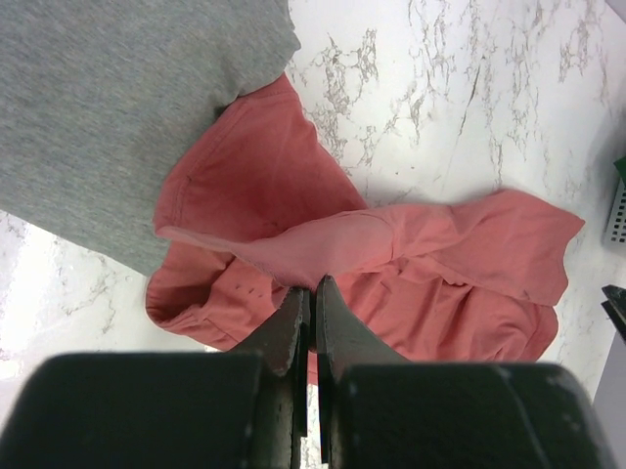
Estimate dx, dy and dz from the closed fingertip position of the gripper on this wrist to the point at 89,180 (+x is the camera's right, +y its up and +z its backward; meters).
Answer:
(-0.148, 0.055, -0.098)

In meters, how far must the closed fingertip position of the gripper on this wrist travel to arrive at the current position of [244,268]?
0.216

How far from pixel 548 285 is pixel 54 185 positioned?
61.3cm

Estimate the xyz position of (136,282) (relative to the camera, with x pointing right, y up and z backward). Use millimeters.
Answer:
(-156, -40, -326)

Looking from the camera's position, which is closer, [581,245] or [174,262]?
[174,262]

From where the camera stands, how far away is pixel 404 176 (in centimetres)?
43.3

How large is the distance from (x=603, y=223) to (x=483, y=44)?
0.388 m

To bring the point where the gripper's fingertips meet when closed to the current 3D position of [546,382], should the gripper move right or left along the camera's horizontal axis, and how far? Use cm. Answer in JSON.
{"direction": "right", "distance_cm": 2.1}

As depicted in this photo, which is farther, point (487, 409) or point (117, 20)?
point (117, 20)

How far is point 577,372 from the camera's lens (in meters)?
0.670

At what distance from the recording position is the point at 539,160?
532mm

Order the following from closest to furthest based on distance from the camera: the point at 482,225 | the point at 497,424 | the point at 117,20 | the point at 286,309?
the point at 497,424, the point at 286,309, the point at 117,20, the point at 482,225

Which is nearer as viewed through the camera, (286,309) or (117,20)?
(286,309)

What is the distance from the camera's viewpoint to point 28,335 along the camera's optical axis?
297 millimetres

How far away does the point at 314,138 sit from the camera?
35.3 centimetres

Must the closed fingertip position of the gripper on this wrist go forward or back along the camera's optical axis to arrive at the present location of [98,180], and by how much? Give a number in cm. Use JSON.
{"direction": "forward", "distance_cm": 10.1}

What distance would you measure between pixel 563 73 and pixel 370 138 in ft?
1.097

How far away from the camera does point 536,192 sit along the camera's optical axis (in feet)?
1.772

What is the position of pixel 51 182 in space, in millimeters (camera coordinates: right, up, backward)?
(-168, 34, -238)

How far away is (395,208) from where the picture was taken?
40.2cm

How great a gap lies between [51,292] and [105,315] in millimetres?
43

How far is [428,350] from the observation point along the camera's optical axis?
49.0 centimetres

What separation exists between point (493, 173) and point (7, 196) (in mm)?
497

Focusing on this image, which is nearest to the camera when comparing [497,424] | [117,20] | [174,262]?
[497,424]

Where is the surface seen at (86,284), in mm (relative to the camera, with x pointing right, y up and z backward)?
(-189, -40, -309)

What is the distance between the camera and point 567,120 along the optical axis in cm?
54.6

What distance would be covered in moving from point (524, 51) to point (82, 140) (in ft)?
1.682
